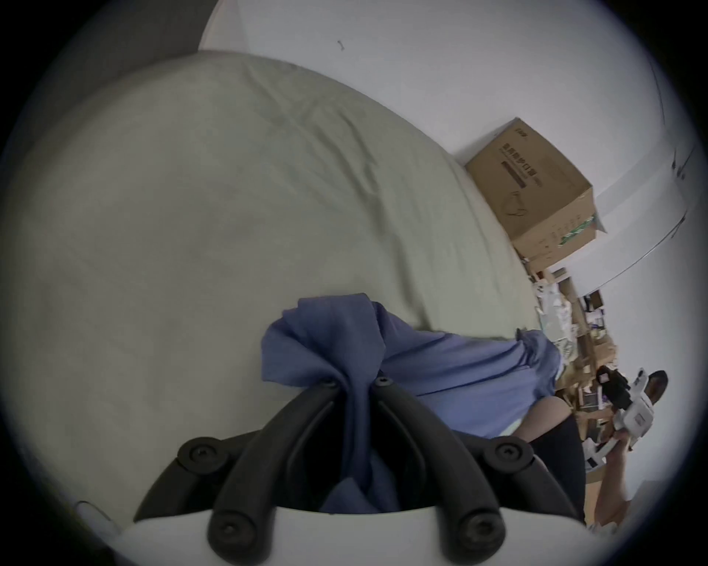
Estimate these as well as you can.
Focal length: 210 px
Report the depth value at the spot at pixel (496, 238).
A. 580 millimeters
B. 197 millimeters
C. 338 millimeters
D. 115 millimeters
A. 580 millimeters
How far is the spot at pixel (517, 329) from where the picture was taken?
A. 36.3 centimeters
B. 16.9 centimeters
A. 36.3 centimeters
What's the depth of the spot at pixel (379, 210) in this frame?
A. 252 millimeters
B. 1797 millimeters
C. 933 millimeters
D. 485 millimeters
A. 252 millimeters
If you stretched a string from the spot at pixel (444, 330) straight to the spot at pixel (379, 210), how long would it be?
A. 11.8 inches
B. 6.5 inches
B. 6.5 inches
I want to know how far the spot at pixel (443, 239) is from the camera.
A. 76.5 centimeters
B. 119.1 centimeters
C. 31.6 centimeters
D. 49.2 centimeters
C. 31.6 centimeters
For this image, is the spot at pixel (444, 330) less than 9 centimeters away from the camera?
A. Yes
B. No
B. No
